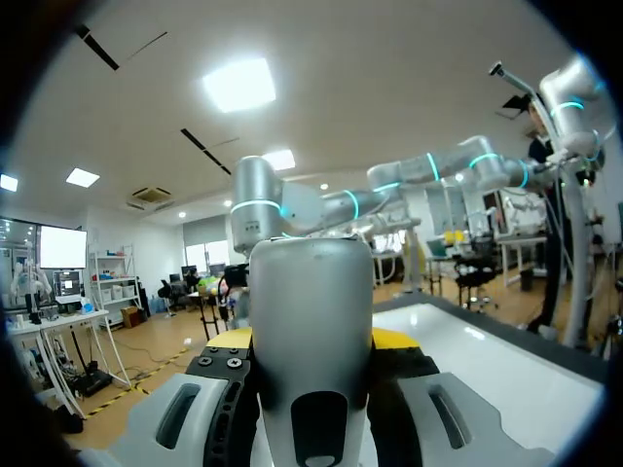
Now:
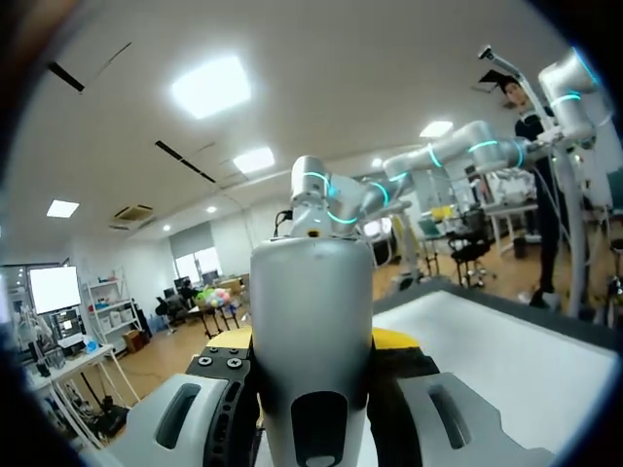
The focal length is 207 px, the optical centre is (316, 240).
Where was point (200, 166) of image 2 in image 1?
[221, 159]
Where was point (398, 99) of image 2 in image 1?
[421, 117]
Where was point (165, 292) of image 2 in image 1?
[171, 276]
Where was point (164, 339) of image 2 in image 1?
[162, 320]
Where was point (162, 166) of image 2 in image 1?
[184, 154]
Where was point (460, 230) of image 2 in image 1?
[467, 254]
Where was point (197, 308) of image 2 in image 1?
[197, 294]
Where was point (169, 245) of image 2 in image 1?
[182, 232]
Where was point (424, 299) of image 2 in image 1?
[408, 309]
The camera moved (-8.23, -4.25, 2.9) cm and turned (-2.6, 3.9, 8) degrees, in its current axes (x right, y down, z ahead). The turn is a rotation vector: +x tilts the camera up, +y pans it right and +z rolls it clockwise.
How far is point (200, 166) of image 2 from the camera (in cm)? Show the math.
Same point in image 1: (221, 159)
Lens distortion: too large to triangulate
Depth ~ 260.1 cm
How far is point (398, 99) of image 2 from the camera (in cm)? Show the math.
Same point in image 1: (421, 117)
Lens distortion: too large to triangulate
Depth ~ 222.7 cm
